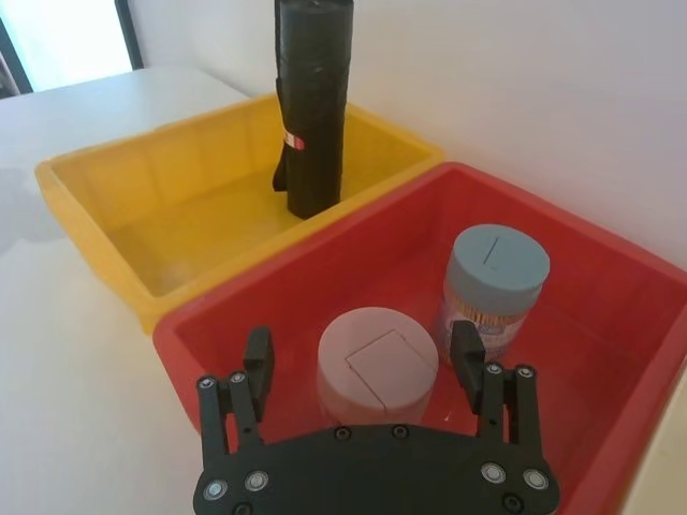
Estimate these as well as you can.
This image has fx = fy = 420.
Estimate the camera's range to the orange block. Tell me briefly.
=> I can't spot any orange block.
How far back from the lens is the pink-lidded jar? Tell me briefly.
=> The camera depth at the pink-lidded jar is 16.0cm.
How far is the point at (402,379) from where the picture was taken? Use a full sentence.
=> The point at (402,379) has a depth from the camera of 15.5cm.
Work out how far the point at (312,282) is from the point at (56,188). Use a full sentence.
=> The real-world distance between the point at (312,282) and the point at (56,188) is approximately 17.7cm.
